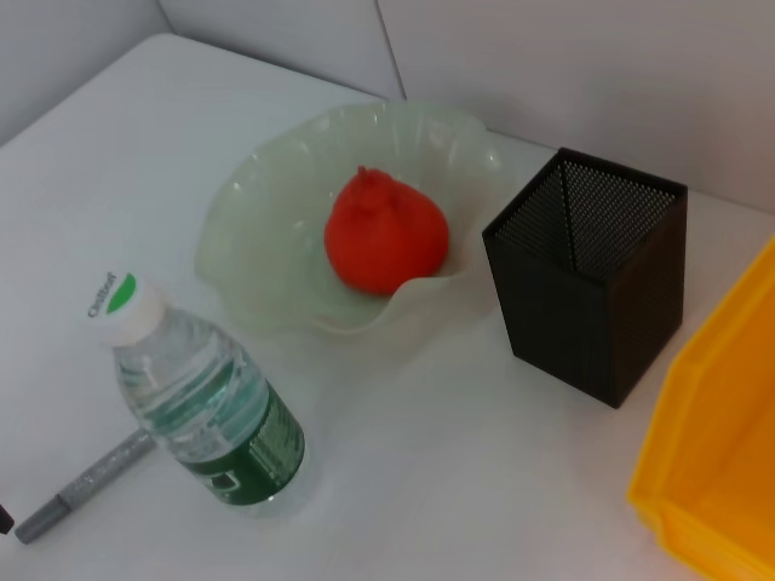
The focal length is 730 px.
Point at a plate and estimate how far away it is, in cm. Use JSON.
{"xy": [242, 206], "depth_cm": 53.7}
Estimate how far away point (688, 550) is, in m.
0.31
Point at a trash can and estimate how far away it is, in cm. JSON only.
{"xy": [715, 472], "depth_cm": 36.1}
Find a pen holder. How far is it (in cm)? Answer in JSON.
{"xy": [592, 285], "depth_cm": 33.0}
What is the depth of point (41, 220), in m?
0.67
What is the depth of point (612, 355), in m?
0.37
